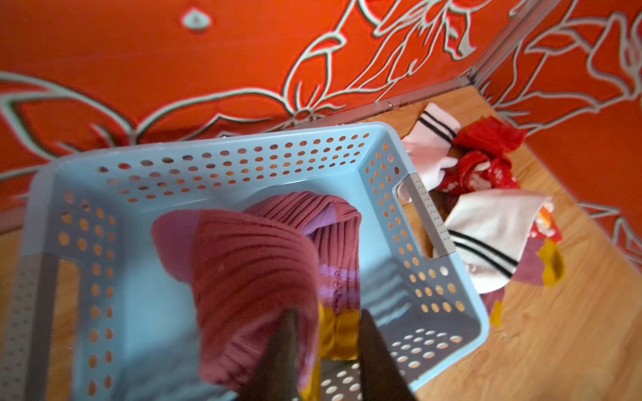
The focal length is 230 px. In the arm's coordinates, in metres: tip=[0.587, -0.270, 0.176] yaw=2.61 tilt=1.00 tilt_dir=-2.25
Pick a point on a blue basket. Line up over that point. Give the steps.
Blue basket: at (208, 145)
Spot straight below the gripper: (291, 325)
Gap right in the image: about -0.088 m
Gap up in the image: about 0.124 m
Image right, in the arm's axes = (cos(yaw), sin(yaw)) = (cos(2.61), sin(2.61)) = (-0.862, 0.507)
Image up, in the arm's axes = (-sin(yaw), cos(yaw)) = (-0.507, -0.862)
Move = gap right * image right + gap up * image up = -0.088 * (-0.862, 0.507) + 0.124 * (-0.507, -0.862) = (0.013, -0.152) m
New position = tip + move = (0.587, -0.270) + (0.013, -0.152) = (0.600, -0.422) m
Distance to move = sqrt(0.013^2 + (-0.152)^2) = 0.153 m
Lined up to begin with (within 0.02 m)? 0.153 >= 0.02, so no
